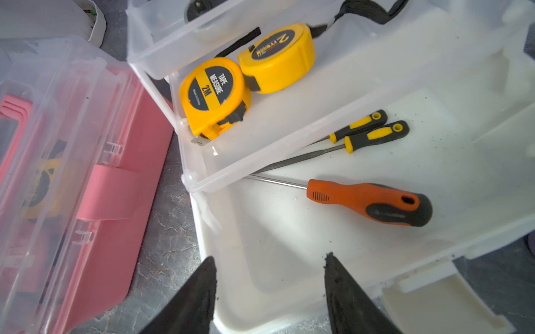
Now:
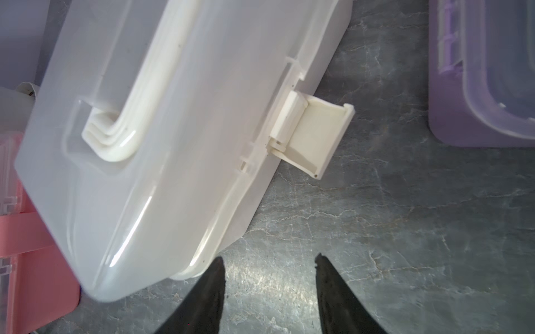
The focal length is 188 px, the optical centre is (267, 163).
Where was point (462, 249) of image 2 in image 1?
out of view
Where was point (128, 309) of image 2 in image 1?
[141, 289]
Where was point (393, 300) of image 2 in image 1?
out of view
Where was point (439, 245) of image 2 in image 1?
out of view
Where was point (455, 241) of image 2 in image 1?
out of view
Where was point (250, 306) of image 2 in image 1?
out of view
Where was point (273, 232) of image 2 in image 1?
hidden
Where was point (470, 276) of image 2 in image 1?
out of view
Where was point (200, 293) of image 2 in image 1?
on the gripper
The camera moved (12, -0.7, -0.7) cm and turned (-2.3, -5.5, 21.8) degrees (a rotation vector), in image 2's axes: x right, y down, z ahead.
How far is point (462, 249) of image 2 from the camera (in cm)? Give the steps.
In image 1: out of view, so can't triangulate
Depth by eye ≈ 13.8 cm
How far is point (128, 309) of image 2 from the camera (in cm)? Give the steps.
In image 1: (141, 289)
Lens distortion: small, but non-square pixels can throw off triangulation
Depth by eye ≈ 25.7 cm
